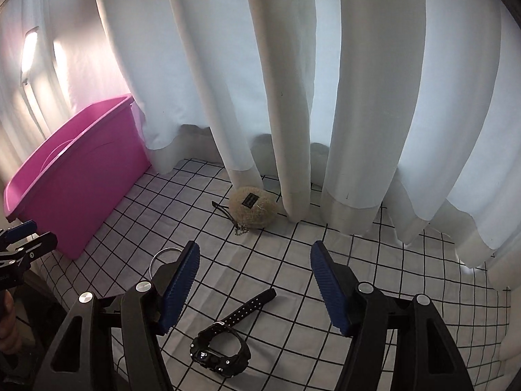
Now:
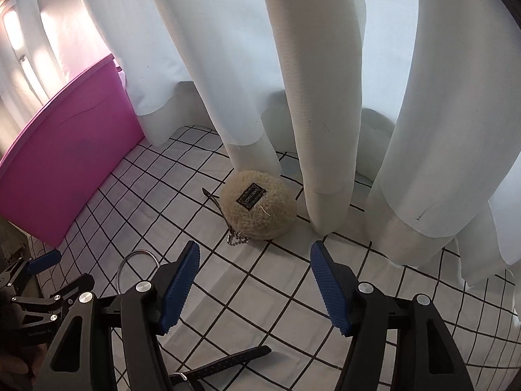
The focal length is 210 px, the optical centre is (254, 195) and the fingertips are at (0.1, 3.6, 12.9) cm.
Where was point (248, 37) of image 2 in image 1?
[242, 98]
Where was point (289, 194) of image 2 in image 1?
[272, 198]
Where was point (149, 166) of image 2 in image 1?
[161, 190]
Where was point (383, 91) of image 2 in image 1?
[324, 131]
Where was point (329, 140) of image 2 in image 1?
[295, 163]
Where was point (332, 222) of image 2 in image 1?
[300, 214]
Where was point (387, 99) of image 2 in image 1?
[326, 135]
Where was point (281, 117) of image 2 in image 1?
[262, 151]
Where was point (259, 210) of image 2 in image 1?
[256, 208]
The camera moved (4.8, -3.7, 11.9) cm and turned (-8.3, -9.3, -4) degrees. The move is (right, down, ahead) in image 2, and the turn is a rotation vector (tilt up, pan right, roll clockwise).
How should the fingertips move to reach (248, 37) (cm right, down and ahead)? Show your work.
Same point in image 1: (242, 98)
Lens distortion: noticeable, but triangulation still works here
Corrected for the turn = (242, 98) rotated by (8.3, 9.3, 4) degrees = (285, 58)
Shift in x = 285 - 248 = 37 px
Pixels from centre = 285 - 254 = 31 px
Depth = (focal length × move right - pixels from centre × move ahead) / shift = (210 × 4.8 - 31 × 11.9) / 37 = (1008 - 368.9) / 37 = 639.1 / 37 = 17.3 cm
Right of the camera ≈ -0.6 cm
Down from the camera ≈ -16.4 cm
From the fingertips = (right, down, depth) - fingertips = (-0.6, -16.4, 17.3) - (0.1, 3.6, 12.9) = (-0.7, -20.0, 4.4) cm
Between the fingers? no
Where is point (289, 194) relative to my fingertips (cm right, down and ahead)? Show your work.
Same point in image 1: (272, 198)
Lens distortion: small
Corrected for the turn = (272, 198) rotated by (8.3, 9.3, 4) degrees = (308, 170)
Shift in y = 170 - 194 = -24 px
Pixels from centre = 170 - 195 = -25 px
Depth = (focal length × move down - pixels from centre × move ahead) / shift = (210 × (-3.7) - (-25) × 11.9) / (-24) = (-777 - (-297.5)) / (-24) = -479.5 / (-24) = 20.0 cm
Right of the camera = (x - centre x) × depth / focal length = (289 - 254) × 20.0 / 210 = 3.3 cm
Down from the camera = (y - centre y) × depth / focal length = (194 - 195) × 20.0 / 210 = -0.1 cm
From the fingertips = (right, down, depth) - fingertips = (3.3, -0.1, 20.0) - (0.1, 3.6, 12.9) = (3.2, -3.7, 7.1) cm
Between the fingers? no
